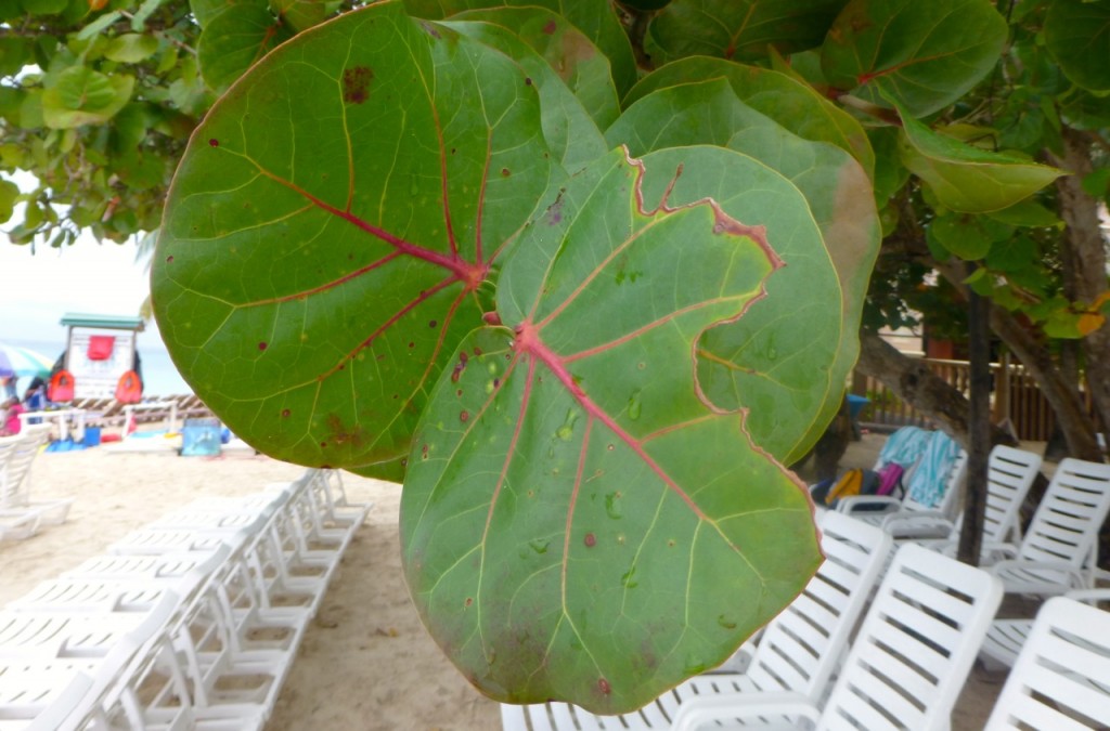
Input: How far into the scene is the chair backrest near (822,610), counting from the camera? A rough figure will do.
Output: Approximately 405 cm.
